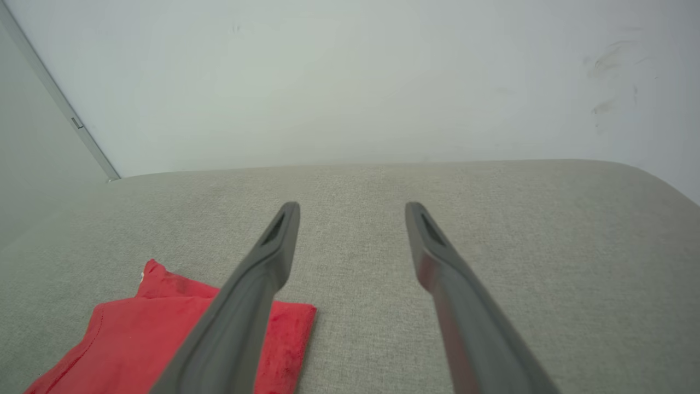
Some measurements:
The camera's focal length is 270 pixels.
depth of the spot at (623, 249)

approx. 25.7 centimetres

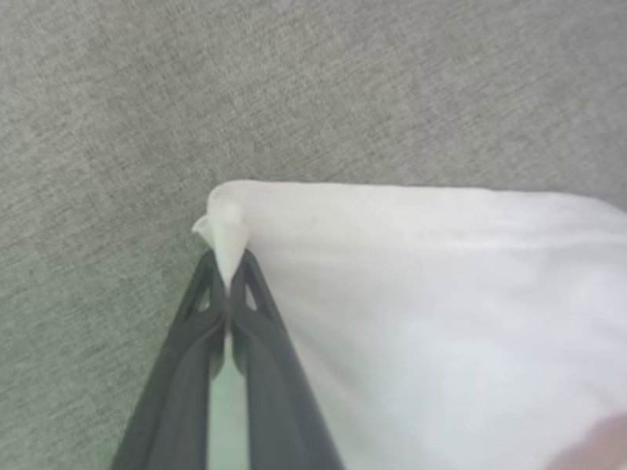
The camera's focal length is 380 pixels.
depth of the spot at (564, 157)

approx. 12.2 centimetres

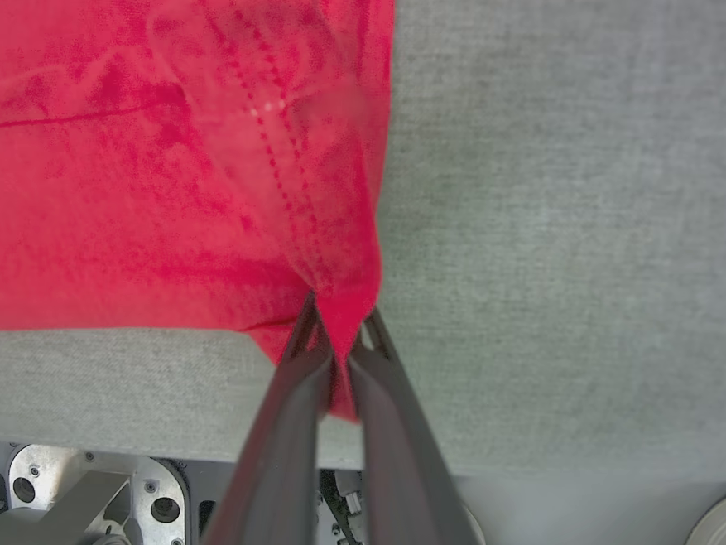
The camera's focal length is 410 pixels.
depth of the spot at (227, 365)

approx. 12.0 centimetres

